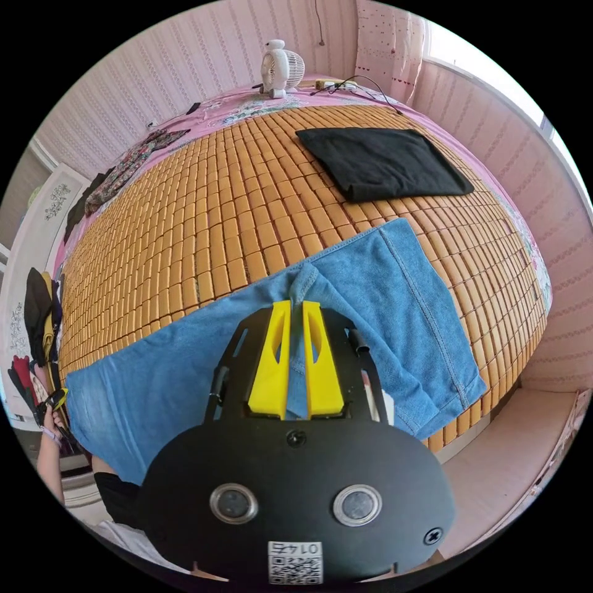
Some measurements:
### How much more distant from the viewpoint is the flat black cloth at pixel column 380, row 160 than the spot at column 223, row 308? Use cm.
4.0

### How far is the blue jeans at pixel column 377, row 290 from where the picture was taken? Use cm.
16.9

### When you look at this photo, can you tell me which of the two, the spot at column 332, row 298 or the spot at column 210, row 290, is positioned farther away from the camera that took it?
spot at column 210, row 290

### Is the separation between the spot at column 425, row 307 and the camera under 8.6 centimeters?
No.

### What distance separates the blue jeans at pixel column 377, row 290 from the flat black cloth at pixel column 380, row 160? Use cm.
23.7

